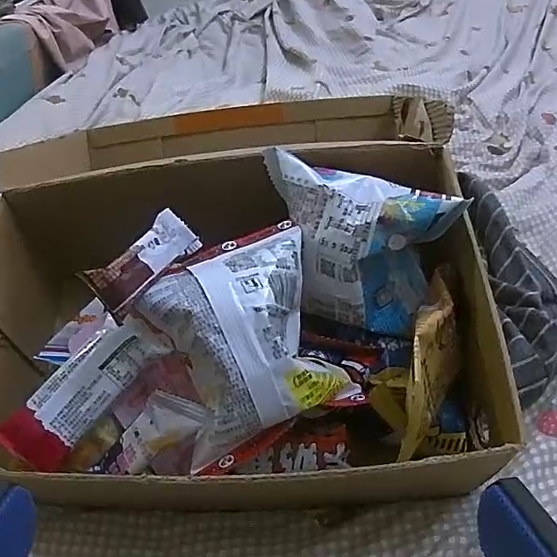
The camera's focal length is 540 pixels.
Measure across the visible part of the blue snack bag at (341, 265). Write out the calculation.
Real size ≈ 8.1 cm
Edge pixels: (327, 318), (367, 176)
Size in pixels = sqrt((367 - 327)^2 + (318 - 176)^2) = 148 px
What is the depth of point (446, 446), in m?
0.273
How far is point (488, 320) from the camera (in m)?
0.241
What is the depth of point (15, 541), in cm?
9.8
